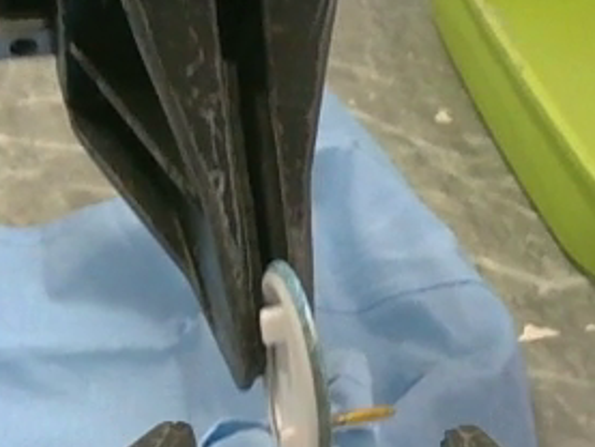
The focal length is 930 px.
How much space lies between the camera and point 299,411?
167 mm

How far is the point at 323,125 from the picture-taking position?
1.880 ft

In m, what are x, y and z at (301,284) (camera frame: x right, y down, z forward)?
(0.001, 0.012, 0.182)

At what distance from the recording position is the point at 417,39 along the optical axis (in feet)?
2.24

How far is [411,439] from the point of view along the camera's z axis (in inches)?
17.01

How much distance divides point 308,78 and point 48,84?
431 millimetres

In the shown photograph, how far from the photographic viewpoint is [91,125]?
21.0 cm

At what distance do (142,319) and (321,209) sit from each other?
12.2 cm

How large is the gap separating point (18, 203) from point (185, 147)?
1.174 feet

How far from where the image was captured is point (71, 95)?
0.685 ft

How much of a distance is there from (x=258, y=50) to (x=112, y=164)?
0.05 m

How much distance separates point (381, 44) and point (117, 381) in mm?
340

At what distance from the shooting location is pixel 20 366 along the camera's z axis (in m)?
0.43

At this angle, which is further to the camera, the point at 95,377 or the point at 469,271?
the point at 469,271

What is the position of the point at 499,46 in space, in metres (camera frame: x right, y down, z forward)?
(0.120, -0.103, 0.558)

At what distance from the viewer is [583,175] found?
49.5cm

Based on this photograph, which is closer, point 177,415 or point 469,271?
point 177,415

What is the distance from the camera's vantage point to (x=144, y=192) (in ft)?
0.68

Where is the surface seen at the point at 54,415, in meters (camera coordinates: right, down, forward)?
(-0.108, 0.086, 0.417)
